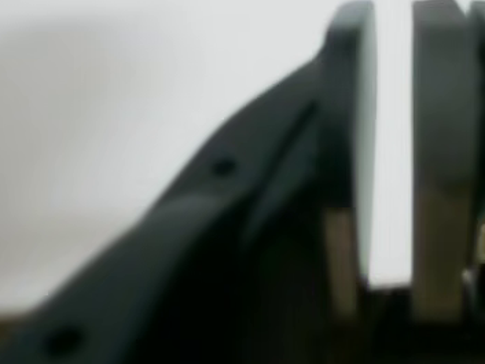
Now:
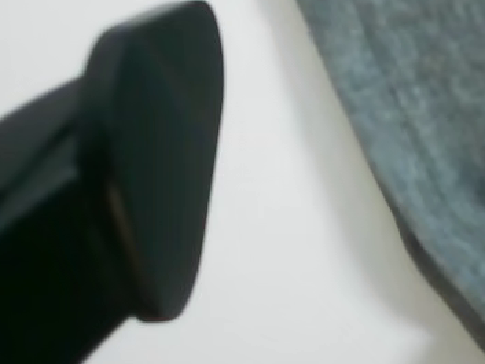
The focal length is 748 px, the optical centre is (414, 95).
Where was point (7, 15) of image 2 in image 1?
out of view
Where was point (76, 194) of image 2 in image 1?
on the gripper
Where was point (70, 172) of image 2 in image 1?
on the gripper
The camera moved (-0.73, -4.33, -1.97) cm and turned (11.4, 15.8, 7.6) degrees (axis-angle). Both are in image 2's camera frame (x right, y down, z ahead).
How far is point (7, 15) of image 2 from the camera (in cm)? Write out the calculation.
Same point in image 1: out of view, so can't triangulate
Estimated depth ≈ 18.8 cm
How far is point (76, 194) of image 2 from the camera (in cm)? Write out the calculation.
Same point in image 1: it moves with the camera, so can't triangulate
Estimated depth ≈ 7.6 cm
